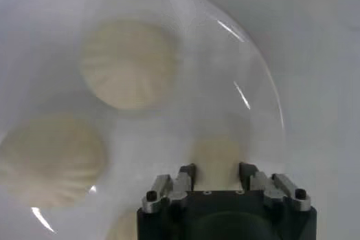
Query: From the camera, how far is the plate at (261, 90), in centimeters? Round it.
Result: 24
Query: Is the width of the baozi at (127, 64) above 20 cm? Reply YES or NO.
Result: NO
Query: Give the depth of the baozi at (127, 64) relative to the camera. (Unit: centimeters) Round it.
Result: 21
